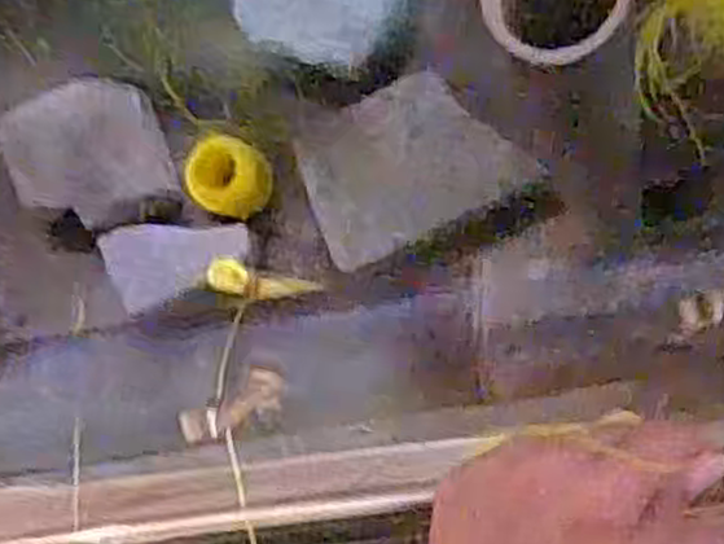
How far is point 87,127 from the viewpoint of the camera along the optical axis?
54.95 inches

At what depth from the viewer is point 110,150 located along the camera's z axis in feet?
4.574

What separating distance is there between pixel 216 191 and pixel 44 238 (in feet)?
0.793

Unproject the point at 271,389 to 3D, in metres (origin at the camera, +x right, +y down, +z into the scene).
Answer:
(-0.039, 0.052, 0.432)

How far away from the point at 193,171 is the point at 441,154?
34.0 cm

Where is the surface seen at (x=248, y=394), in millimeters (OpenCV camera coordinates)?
(-48, 53, 427)

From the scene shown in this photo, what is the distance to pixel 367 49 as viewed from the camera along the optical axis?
132.5cm

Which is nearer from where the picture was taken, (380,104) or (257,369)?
(257,369)

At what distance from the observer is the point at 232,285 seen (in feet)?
1.634

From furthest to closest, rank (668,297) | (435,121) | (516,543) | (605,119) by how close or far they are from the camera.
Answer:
(435,121) → (605,119) → (668,297) → (516,543)

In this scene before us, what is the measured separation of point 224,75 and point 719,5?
76.4 centimetres

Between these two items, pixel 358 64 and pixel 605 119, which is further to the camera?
pixel 358 64

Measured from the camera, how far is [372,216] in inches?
52.14

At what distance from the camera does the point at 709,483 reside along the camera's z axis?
1.119 feet

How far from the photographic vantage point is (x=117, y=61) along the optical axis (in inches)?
54.91

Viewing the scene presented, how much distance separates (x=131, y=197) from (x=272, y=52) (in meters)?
0.270

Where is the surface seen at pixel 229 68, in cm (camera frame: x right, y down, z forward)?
(-16.9, -26.3, 137.8)

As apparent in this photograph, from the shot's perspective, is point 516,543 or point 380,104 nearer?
point 516,543

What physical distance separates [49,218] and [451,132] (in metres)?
0.549

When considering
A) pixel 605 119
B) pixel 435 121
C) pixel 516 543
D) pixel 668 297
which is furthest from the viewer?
pixel 435 121

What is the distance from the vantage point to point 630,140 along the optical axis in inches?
28.45

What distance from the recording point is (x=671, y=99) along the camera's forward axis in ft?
2.434

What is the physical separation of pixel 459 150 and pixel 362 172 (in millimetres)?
135
